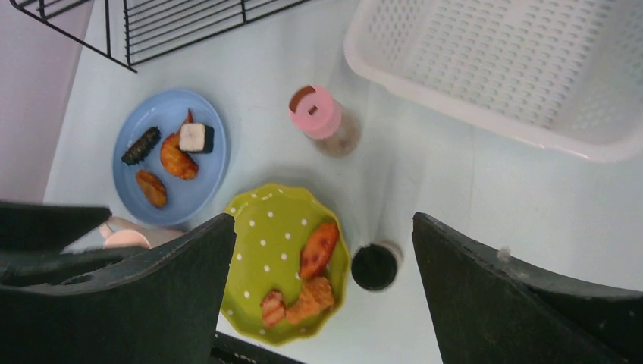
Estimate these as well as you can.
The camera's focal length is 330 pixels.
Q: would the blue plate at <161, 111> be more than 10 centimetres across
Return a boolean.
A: true
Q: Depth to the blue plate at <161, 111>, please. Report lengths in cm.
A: Looks like 49.5 centimetres.
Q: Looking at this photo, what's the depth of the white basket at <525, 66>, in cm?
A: I'd estimate 36.3 centimetres.
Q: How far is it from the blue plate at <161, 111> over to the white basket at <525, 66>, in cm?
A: Somewhere around 49.3 centimetres.
